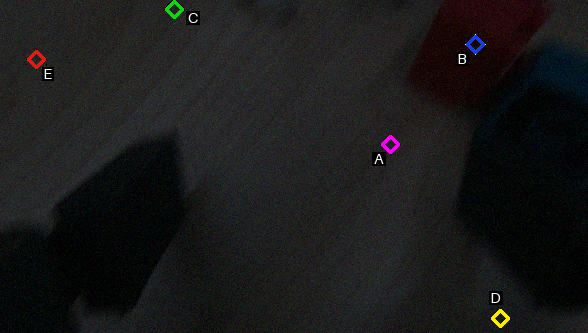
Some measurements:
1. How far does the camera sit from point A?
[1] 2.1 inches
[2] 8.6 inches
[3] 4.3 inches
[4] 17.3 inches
3
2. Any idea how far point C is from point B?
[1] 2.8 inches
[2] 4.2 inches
2
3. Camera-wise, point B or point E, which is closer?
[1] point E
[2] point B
2
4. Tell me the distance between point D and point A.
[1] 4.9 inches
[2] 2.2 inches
2
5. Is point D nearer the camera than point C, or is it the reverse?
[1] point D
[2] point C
1
